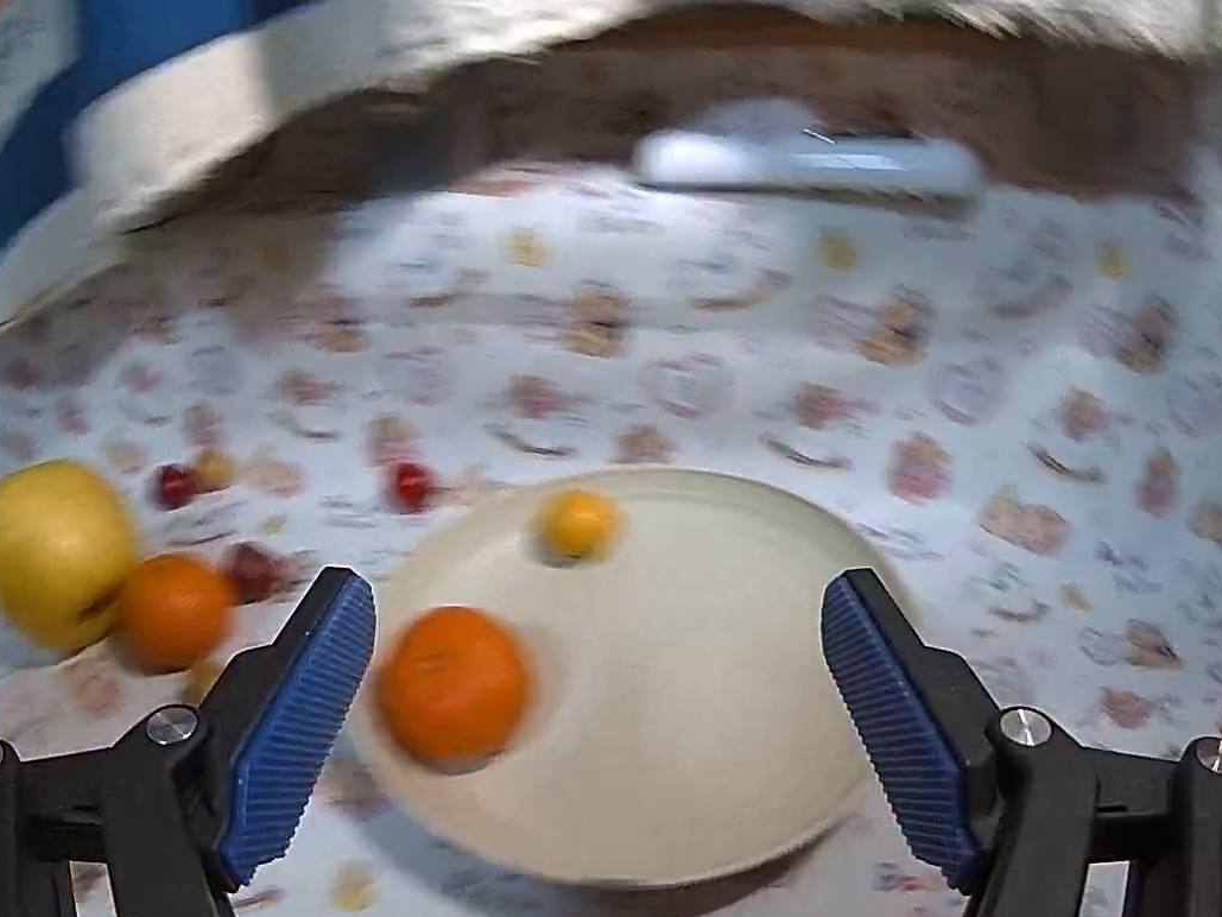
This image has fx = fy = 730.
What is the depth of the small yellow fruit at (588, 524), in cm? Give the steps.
True span ≈ 3.4 cm
Endpoints: (538, 524), (619, 524)
Apparent span = 619 - 538 = 81 px
Depth = focal length × true span / apparent span = 730 × 3.4 / 81 = 30.6 cm
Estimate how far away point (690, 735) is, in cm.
21.8
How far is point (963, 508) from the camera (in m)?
0.317
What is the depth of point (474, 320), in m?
0.336
